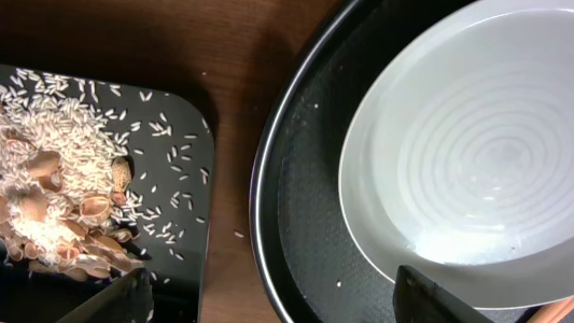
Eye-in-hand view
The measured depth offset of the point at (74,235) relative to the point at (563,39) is 2.0 in.
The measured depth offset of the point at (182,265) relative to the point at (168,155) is 1.4 in.
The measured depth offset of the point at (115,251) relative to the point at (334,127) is 1.5 in.
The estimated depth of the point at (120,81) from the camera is 8.2 in.
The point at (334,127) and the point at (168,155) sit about 4.2 in from each other.
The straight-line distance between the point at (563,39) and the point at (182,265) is 10.6 in.
